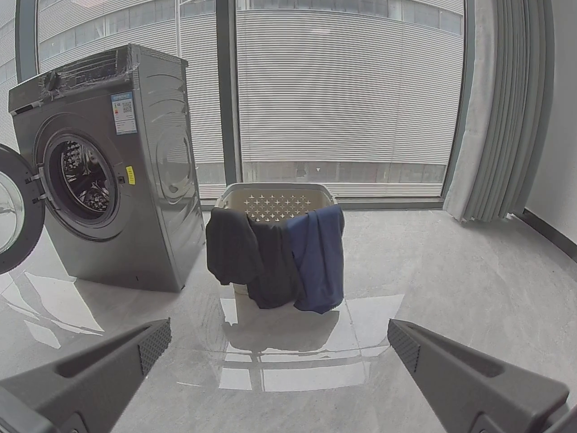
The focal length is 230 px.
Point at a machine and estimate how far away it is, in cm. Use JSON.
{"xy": [109, 115], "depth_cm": 53.6}
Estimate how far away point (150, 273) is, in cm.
77.9
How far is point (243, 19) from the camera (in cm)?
104.4
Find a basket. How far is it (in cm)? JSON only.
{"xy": [270, 203], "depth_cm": 92.2}
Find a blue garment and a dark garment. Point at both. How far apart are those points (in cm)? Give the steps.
Blue garment: pixel (315, 232), depth ≈ 64.6 cm
Dark garment: pixel (247, 251), depth ≈ 64.9 cm
Offset in the image plane ≈ 20.1 cm
Depth offset = 64.9 − 64.6 = 0.3 cm
Straight-line distance = √(offset in the image plane² + depth offset²) = √(20.1² + 0.3²) = 20.1 cm
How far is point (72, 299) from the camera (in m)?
0.744
